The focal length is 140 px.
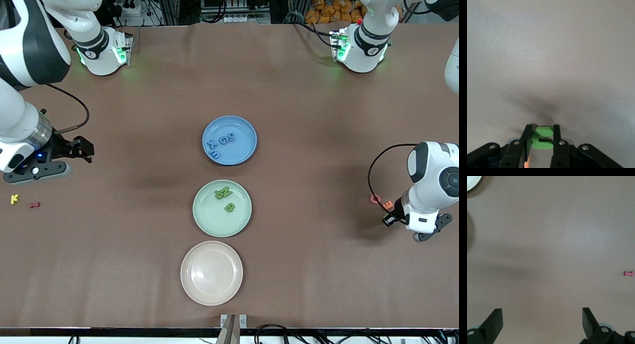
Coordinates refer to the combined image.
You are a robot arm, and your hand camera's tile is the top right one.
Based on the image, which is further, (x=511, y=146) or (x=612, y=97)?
(x=612, y=97)

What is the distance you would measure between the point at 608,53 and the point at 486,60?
14.3cm

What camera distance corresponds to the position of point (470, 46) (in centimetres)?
15.7

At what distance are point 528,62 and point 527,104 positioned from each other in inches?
1.92

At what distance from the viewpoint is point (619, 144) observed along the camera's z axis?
0.166 metres

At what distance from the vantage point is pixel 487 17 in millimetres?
154

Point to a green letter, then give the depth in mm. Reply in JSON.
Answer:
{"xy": [543, 131], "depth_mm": 150}

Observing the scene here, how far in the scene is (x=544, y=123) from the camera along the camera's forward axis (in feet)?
0.538

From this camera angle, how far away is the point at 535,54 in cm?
15.8

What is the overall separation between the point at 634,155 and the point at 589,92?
0.326 feet

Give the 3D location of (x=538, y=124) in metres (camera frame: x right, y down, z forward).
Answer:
(-0.015, 0.049, 0.164)

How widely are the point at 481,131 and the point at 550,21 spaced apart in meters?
0.154

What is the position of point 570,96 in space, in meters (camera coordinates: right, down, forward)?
(0.023, 0.014, 0.161)

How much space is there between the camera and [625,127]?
0.164 meters

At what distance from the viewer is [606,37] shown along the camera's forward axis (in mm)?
156

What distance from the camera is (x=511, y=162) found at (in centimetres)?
8.7

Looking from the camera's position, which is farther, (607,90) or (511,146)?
(607,90)
